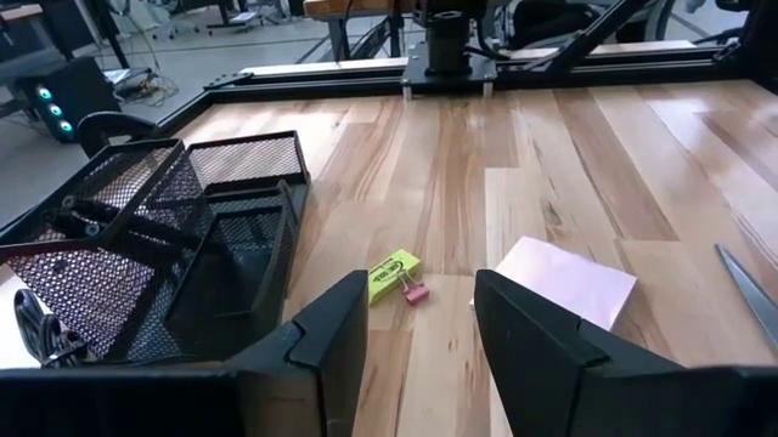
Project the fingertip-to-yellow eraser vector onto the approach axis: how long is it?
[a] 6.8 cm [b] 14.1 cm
b
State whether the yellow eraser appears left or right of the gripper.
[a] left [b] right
a
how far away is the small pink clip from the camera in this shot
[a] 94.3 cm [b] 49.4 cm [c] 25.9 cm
c
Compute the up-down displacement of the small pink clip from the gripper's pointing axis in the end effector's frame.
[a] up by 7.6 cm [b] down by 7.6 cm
b
